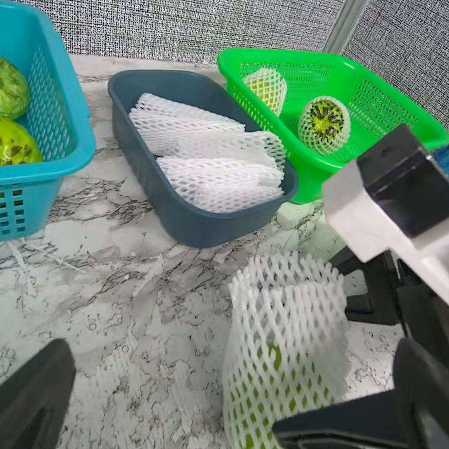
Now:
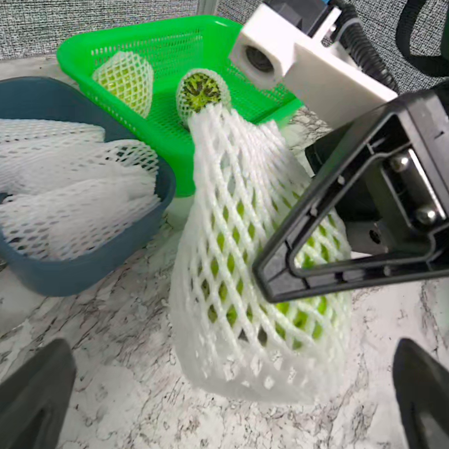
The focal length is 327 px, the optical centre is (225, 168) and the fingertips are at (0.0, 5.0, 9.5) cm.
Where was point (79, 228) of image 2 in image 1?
[219, 193]
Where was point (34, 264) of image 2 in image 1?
[187, 205]
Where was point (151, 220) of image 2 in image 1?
[272, 207]
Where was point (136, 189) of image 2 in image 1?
[266, 177]
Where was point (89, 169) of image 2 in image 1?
[231, 150]
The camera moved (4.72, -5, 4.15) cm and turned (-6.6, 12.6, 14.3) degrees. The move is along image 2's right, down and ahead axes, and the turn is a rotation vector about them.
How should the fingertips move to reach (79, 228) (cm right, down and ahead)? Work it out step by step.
Match in image 1: (219, 193)
Lens distortion: small
Without the rotation = (219, 193) rotated by (6.6, -12.6, -14.3) degrees = (148, 166)
Parallax in x = 148 − 79 = 69 px
Pixels from centre = 148 − 225 = -77 px
Depth = (focal length × move right − pixels from centre × move ahead) ÷ parallax = (327 × 4.72 − (-77) × 4.15) ÷ 69 = (1543.44 − (-319.55)) ÷ 69 = 1862.99 ÷ 69 = 27.0 cm
Right of the camera ≈ -12.1 cm
Down from the camera ≈ 4.6 cm
Offset = (right, down, depth) − fingertips = (-12.1, 4.6, 27.0) − (0.0, 5.0, 9.5) = (-12.1, -0.4, 17.5) cm
Is that point where the fingertips would close? no
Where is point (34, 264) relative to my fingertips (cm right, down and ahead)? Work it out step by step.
Match in image 1: (187, 205)
Lens distortion: small
Without the rotation = (187, 205) rotated by (6.6, -12.6, -14.3) degrees = (119, 186)
Parallax in x = 119 − 34 = 85 px
Pixels from centre = 119 − 225 = -106 px
Depth = (focal length × move right − pixels from centre × move ahead) ÷ parallax = (327 × 4.72 − (-106) × 4.15) ÷ 85 = (1543.44 − (-439.9)) ÷ 85 = 1983.34 ÷ 85 = 23.3 cm
Right of the camera ≈ -13.7 cm
Down from the camera ≈ 6.4 cm
Offset = (right, down, depth) − fingertips = (-13.7, 6.4, 23.3) − (0.0, 5.0, 9.5) = (-13.7, 1.4, 13.8) cm
Is that point where the fingertips would close? no
